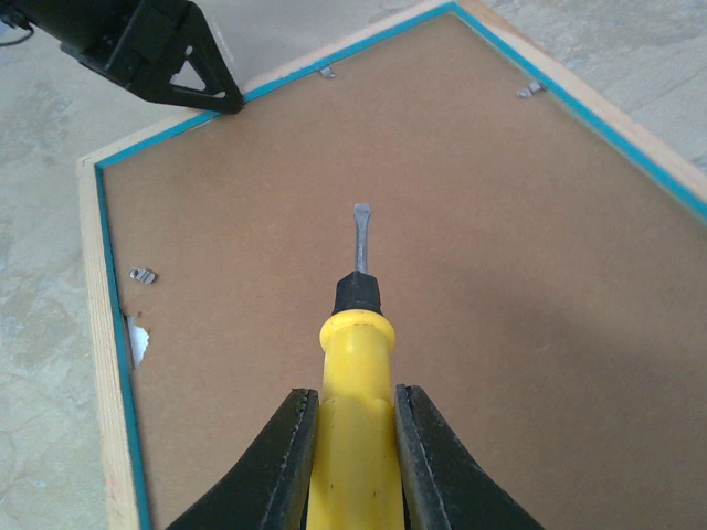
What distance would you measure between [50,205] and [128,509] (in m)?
0.250

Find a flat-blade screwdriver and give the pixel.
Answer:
[356,364]

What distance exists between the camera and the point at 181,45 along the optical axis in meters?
0.265

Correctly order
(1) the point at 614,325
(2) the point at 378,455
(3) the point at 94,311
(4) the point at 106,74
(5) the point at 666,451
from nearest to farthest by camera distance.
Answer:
(2) the point at 378,455 → (5) the point at 666,451 → (1) the point at 614,325 → (4) the point at 106,74 → (3) the point at 94,311

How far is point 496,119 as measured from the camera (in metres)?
0.288

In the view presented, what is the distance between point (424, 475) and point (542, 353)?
0.165 m

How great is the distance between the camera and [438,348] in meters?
0.215

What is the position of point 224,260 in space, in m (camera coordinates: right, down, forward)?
(-0.080, -0.002, 0.268)

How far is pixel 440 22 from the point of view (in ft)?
1.167

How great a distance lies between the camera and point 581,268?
22.7 cm

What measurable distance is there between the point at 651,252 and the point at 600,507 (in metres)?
0.130

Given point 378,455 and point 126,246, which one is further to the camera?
point 126,246

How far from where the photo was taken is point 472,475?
0.061 metres

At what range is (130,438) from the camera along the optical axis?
0.220 metres

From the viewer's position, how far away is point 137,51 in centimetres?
24.3

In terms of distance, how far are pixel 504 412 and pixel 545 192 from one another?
0.130 meters

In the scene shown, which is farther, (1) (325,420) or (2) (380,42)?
(2) (380,42)

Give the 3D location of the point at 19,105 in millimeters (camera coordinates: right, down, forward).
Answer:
(-333, -157, 425)
